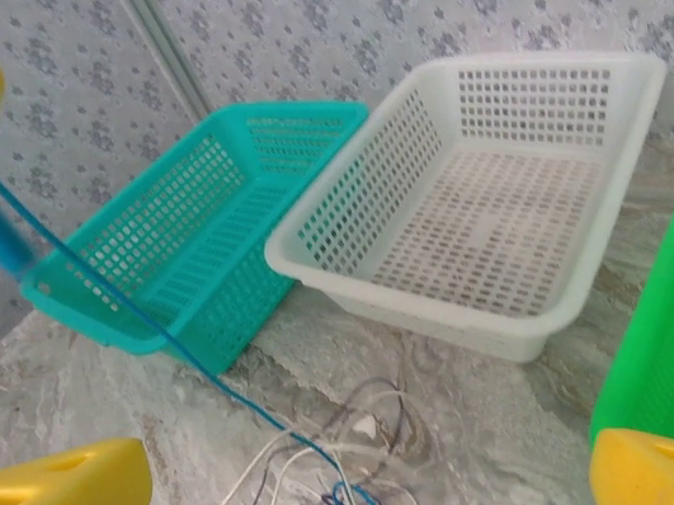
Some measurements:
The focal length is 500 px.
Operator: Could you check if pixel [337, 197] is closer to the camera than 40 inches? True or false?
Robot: true
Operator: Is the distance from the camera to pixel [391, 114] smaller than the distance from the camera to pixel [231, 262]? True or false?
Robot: false
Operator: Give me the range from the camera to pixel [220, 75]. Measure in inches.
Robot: ~33.7 inches
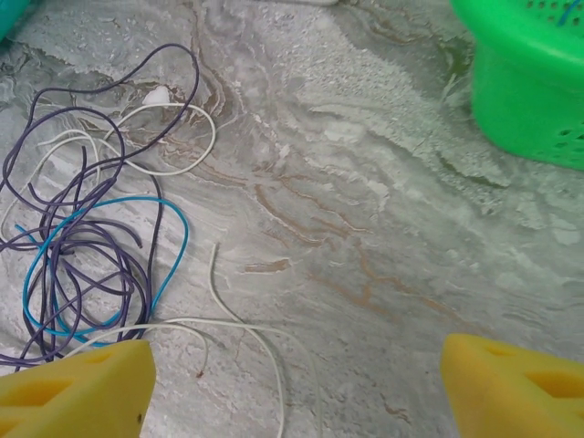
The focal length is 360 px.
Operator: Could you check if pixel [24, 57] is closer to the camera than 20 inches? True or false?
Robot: true
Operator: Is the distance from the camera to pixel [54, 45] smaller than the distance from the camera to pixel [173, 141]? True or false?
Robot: false
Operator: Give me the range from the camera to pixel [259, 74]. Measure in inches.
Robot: ~9.5 inches
